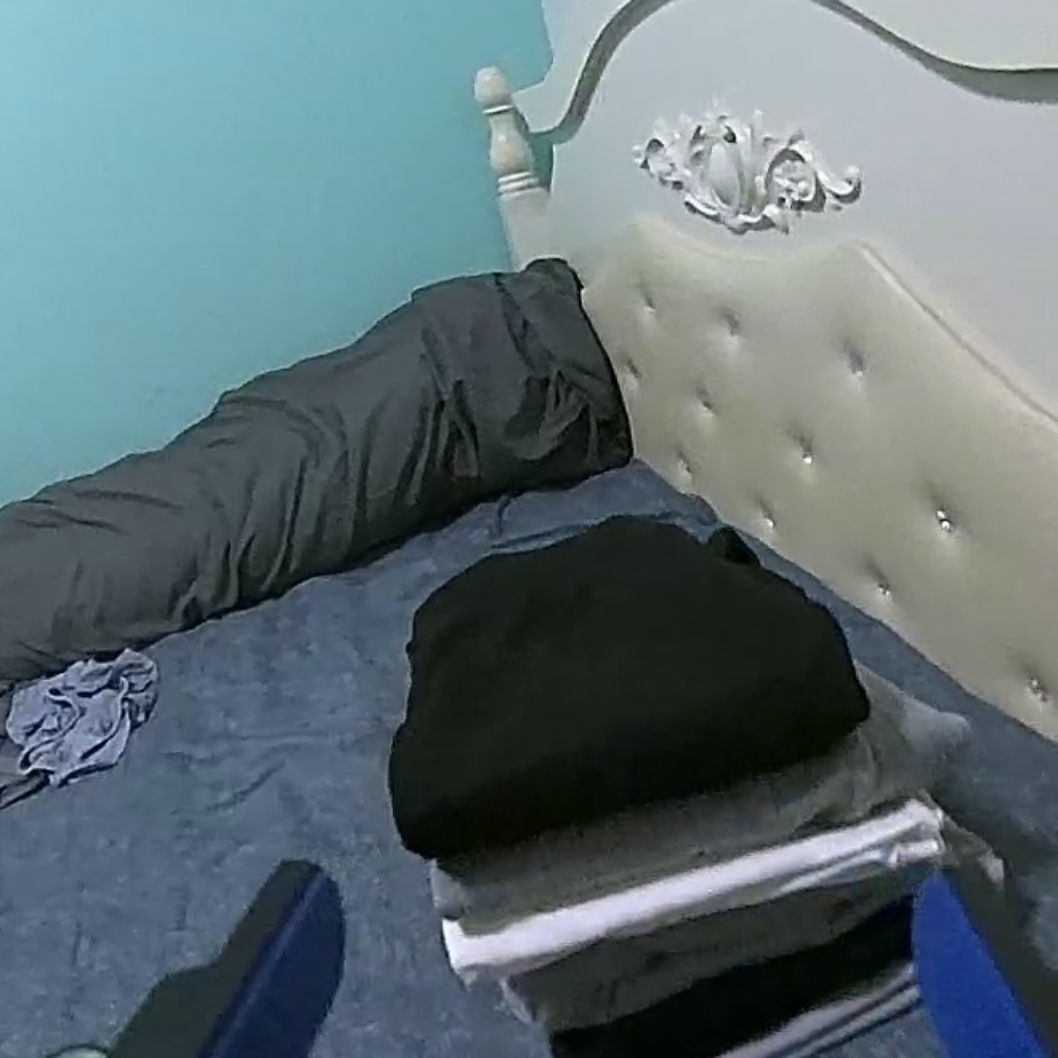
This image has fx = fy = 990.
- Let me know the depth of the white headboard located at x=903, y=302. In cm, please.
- 64.6 centimetres
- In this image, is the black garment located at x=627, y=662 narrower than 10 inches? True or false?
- True
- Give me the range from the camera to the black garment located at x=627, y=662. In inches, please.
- 17.3 inches
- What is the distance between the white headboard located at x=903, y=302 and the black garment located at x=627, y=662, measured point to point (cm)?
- 37.3 centimetres
